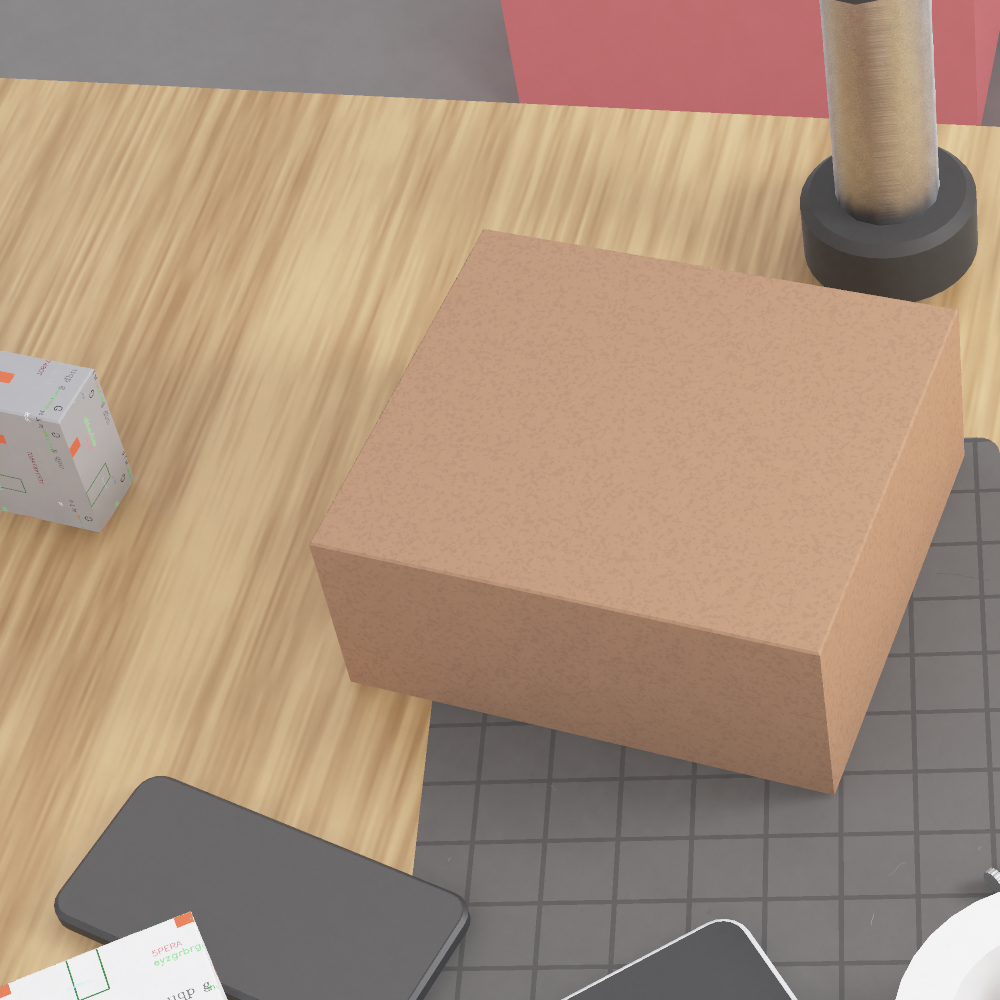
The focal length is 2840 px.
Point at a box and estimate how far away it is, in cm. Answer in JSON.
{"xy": [649, 504], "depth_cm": 101.8}
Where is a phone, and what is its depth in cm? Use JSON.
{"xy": [263, 900], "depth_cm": 102.0}
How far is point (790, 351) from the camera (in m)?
1.057
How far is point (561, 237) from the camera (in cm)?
123.8
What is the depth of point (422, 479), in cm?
104.2
